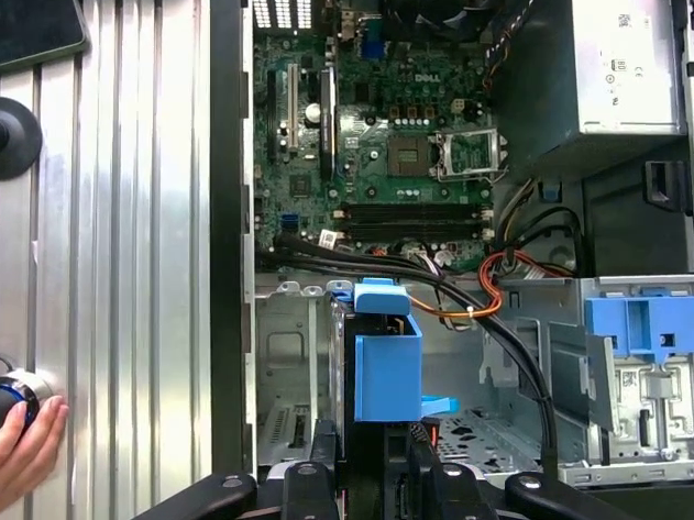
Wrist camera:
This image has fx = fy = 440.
Comparing how far the point at column 336, row 51 and the point at column 341, row 124 are from the camera, the nearer is the point at column 336, row 51.
Taking depth into account, the point at column 341, row 124 and the point at column 336, row 51 are 7.7 cm apart.
The camera sees the point at column 188, row 314 at a depth of 43.1 cm.
The z-distance from the camera to the point at column 510, row 447 is 33.9 cm.
The camera is separated from the point at column 511, row 137 by 41.9 cm.
Weighing the point at column 401, row 402 against the point at column 168, row 155 for camera distance, the nearer is the point at column 401, row 402.
